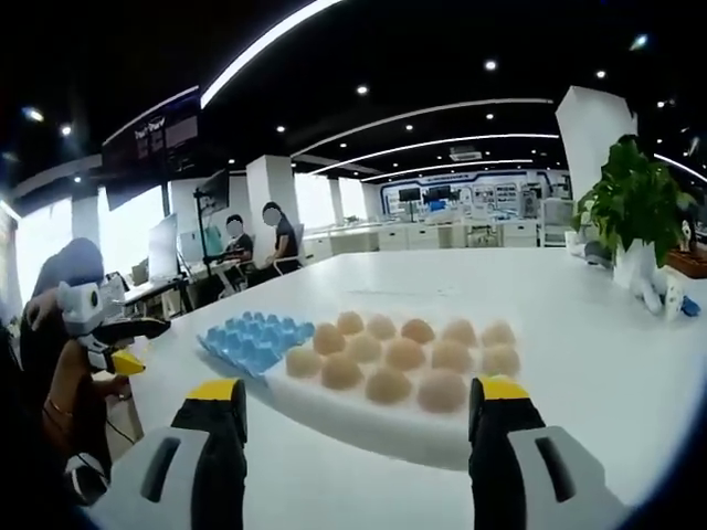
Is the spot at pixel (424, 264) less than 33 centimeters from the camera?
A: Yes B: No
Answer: B
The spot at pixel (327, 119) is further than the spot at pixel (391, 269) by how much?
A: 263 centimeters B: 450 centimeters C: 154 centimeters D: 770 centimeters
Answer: A
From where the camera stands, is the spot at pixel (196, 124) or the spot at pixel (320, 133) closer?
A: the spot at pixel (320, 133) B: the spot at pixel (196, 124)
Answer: B
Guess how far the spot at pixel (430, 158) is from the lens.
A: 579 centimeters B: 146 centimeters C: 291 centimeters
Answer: A
